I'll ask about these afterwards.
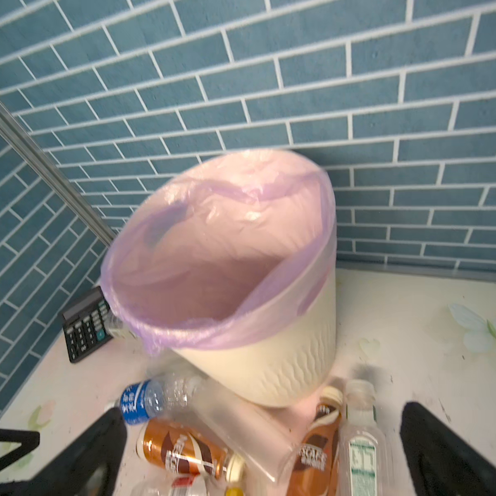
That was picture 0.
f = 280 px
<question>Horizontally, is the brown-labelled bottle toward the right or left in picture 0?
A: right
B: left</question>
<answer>B</answer>
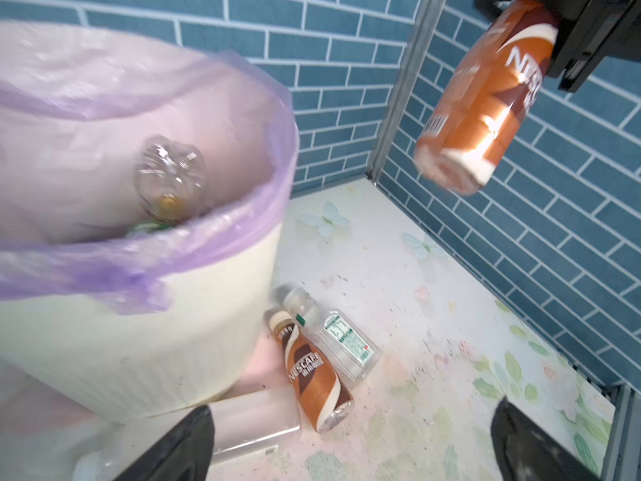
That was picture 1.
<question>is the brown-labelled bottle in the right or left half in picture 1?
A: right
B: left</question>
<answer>A</answer>
